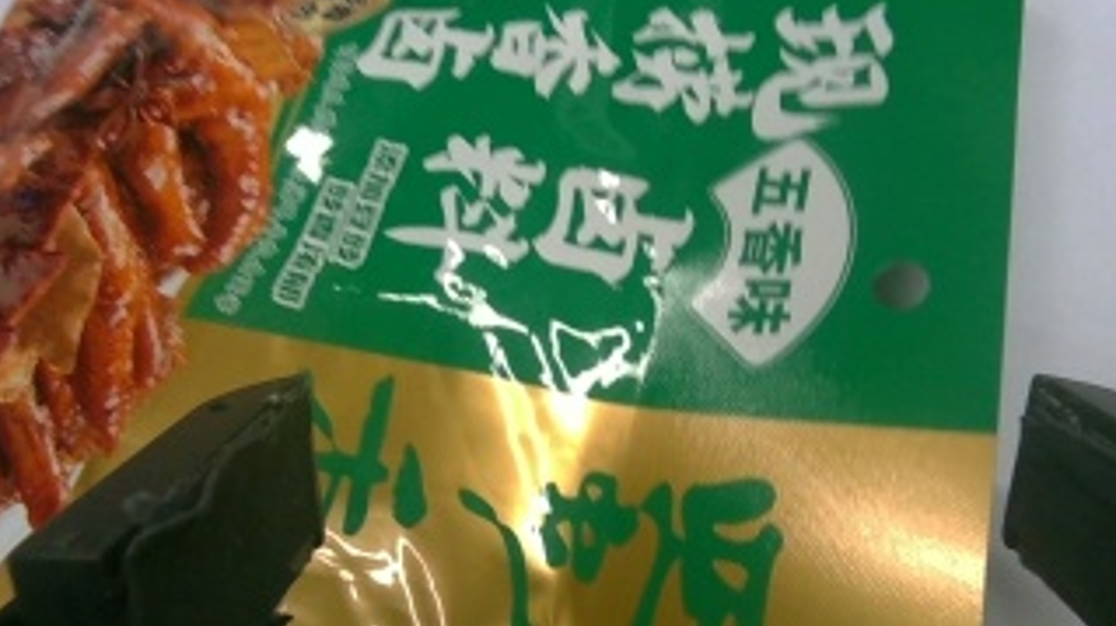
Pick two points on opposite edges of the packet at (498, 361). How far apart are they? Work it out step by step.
Actual size ≈ 12.9 cm
Edge pixels: (187, 361), (998, 361)
Size in pixels = 998 - 187 = 811 px
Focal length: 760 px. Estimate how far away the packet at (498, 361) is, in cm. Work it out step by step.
Distance = focal length · actual size / size in pixels = 760 · 12.9 / 811 = 12.1 cm
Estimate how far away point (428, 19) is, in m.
0.15
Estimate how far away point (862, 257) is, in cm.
11.3
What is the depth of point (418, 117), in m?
0.14
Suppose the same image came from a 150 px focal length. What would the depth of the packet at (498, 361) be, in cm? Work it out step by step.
Distance = focal length · actual size / size in pixels = 150 · 12.9 / 811 = 2.4 cm
